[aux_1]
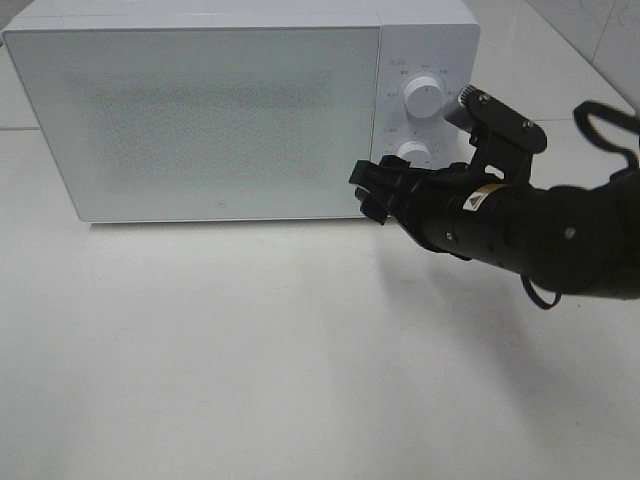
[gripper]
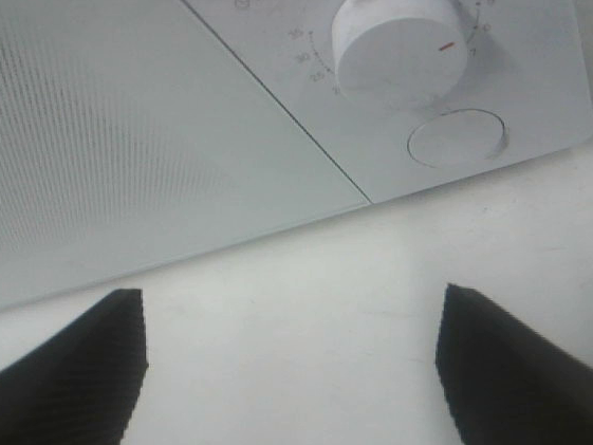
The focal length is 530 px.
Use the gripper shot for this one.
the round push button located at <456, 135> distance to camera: 7.8 inches.
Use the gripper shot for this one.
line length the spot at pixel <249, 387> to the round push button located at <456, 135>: 5.8 inches.
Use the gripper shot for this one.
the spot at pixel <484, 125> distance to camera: 7.7 inches.
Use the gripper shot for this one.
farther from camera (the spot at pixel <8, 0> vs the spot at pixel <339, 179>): The spot at pixel <339, 179>.
